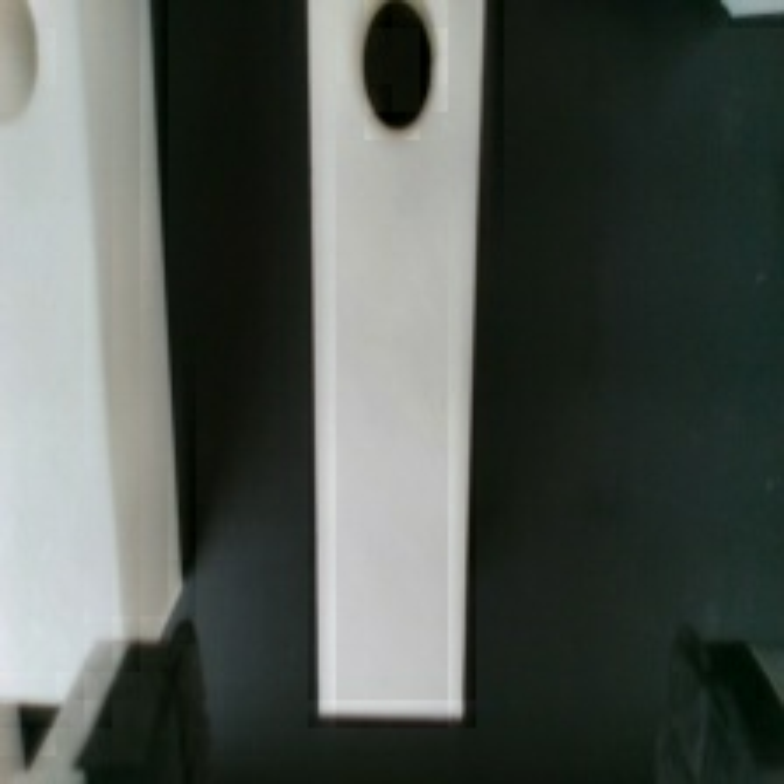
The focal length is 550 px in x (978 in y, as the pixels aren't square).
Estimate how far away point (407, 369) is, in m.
0.107
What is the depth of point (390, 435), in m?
0.109
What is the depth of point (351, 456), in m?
0.110
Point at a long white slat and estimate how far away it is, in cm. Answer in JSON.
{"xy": [397, 421], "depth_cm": 10.9}
